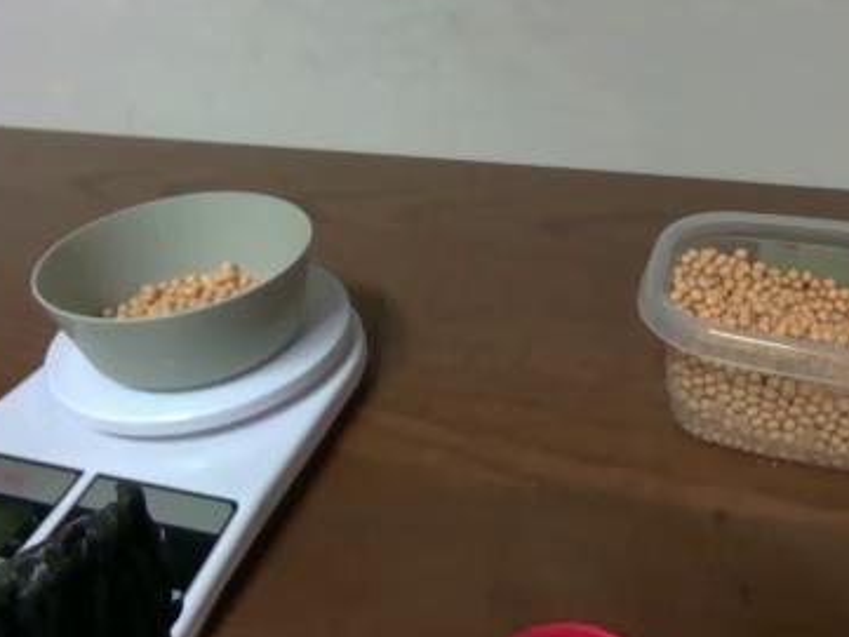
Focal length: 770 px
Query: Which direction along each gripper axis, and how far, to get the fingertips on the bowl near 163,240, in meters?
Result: left by 0.188m, then down by 0.070m, then forward by 0.292m
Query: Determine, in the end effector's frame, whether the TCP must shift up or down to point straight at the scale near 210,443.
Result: down
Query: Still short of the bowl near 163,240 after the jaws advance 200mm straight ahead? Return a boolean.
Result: true
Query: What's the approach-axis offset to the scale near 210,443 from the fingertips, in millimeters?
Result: 195mm
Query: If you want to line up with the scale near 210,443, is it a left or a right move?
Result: left
